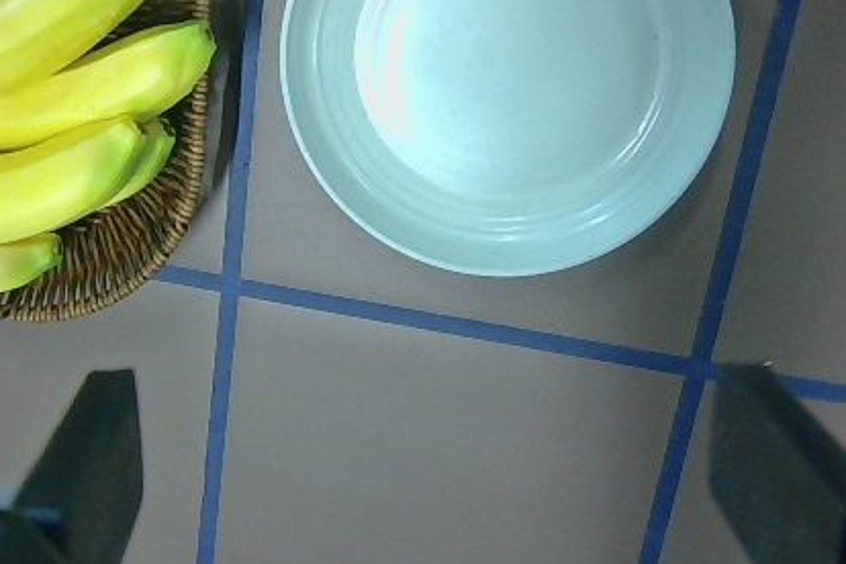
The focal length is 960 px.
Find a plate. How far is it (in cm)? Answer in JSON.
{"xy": [509, 29], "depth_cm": 43.1}
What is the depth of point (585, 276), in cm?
46.4
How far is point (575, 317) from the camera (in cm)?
47.0
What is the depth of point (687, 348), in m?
0.465
